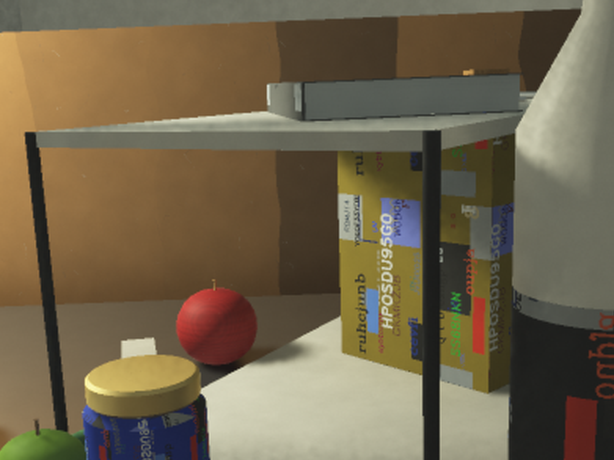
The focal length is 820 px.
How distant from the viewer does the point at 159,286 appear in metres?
1.076

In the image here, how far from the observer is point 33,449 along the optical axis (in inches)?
18.59

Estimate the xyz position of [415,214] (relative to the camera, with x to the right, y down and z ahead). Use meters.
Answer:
(0.089, -0.013, 0.685)

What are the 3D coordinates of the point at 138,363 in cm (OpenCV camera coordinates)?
(-9.4, 7.5, 45.5)

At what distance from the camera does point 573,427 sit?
0.385m

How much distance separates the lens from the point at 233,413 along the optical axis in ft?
2.076

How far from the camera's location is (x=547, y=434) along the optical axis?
0.395 m

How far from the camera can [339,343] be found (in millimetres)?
800

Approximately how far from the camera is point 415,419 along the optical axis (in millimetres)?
612

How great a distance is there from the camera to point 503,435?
58.1cm

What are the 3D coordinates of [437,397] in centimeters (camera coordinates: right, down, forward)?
(6.3, 8.2, 40.0)

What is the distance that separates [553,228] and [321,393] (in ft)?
1.107

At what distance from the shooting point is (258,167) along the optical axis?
1.055m
